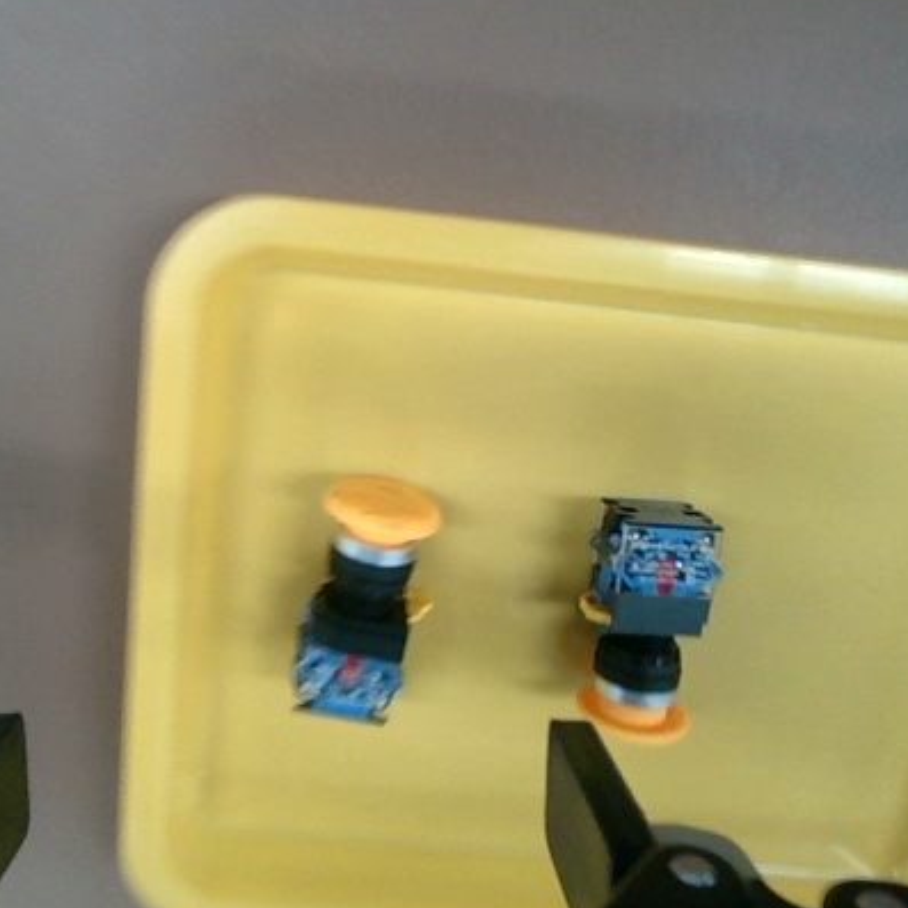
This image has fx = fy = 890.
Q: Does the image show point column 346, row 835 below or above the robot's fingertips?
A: below
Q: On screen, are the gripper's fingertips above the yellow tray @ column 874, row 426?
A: no
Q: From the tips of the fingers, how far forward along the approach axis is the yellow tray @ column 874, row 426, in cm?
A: approx. 14.6 centimeters
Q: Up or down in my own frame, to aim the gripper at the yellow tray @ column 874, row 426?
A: up
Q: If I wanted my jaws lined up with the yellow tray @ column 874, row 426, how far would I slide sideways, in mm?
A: right by 193 millimeters
